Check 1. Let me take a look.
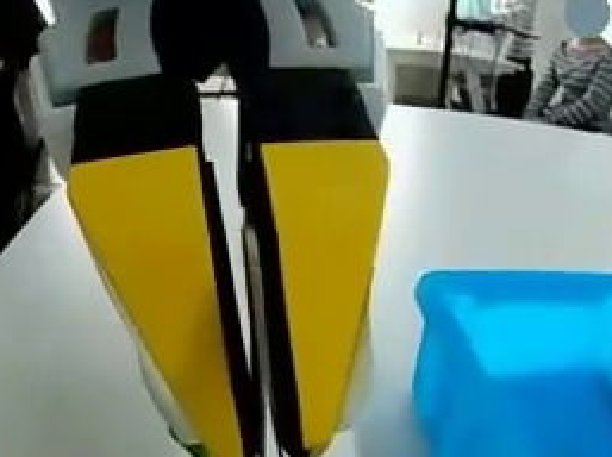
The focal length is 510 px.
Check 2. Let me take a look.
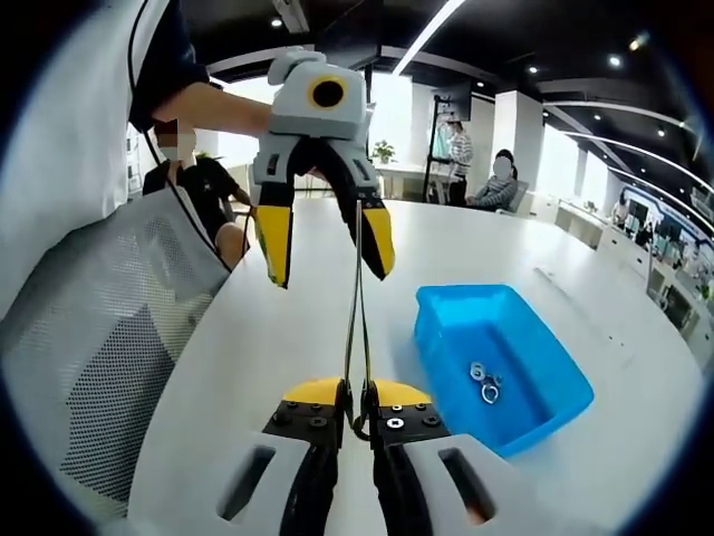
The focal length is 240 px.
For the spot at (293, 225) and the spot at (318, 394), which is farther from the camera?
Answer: the spot at (293, 225)
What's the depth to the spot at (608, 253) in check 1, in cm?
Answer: around 34.6 cm
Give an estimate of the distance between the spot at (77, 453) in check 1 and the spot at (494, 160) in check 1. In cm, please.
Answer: around 50.5 cm
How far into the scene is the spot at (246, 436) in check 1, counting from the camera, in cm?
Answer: around 5.9 cm
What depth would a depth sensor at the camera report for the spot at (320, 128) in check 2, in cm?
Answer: around 16.6 cm
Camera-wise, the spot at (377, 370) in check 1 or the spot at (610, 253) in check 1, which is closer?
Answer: the spot at (377, 370) in check 1
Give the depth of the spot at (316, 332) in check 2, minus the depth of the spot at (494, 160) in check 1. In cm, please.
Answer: -30.1 cm
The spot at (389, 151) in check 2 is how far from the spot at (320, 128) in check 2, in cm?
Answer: around 314.8 cm
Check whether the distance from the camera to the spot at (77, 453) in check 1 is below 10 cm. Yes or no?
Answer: no
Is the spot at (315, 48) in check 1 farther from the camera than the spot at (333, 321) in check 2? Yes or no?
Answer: no
